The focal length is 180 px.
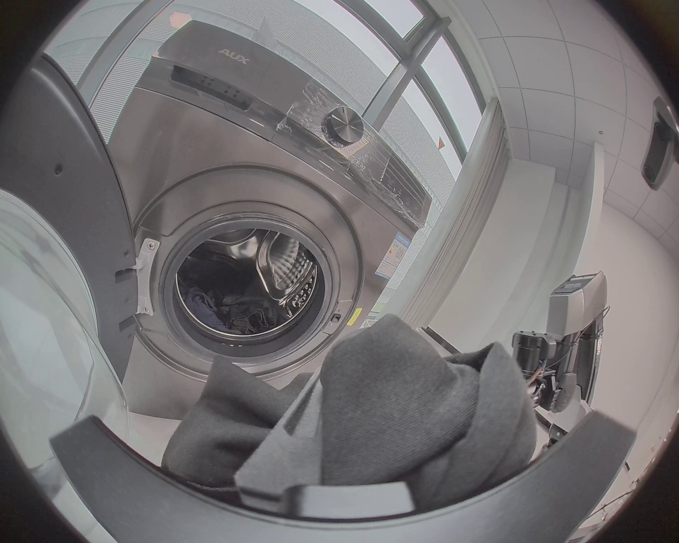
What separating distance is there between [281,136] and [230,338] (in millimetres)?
421

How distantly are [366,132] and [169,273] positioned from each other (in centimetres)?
37.9

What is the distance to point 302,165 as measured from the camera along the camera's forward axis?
0.773 ft

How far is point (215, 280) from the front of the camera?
1.467 ft

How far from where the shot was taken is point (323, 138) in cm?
22.4

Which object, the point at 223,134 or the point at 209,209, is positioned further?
the point at 209,209

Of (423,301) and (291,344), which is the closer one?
(291,344)

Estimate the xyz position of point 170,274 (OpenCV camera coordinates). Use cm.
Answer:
(-24.7, 0.5, 21.1)

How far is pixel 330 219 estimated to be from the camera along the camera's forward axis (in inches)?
12.01

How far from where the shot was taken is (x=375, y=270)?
408 millimetres

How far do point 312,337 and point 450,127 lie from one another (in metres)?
2.04

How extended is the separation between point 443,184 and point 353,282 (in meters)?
1.85

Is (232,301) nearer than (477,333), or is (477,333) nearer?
(232,301)

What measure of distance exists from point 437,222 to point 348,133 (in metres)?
1.58

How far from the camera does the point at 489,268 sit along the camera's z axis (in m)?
1.90

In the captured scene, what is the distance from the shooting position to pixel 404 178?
334mm

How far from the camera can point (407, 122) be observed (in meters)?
1.09

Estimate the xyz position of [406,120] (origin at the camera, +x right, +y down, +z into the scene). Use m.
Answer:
(0.502, -1.121, 1.076)

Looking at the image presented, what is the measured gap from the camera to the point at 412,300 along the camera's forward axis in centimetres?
161.7

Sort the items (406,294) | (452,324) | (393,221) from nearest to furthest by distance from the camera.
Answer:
(393,221) < (406,294) < (452,324)

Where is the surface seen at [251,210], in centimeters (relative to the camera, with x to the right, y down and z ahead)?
(-12.6, -8.6, 24.2)

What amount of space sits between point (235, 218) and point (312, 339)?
317mm

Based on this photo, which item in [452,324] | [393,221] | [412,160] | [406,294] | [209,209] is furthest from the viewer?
[452,324]
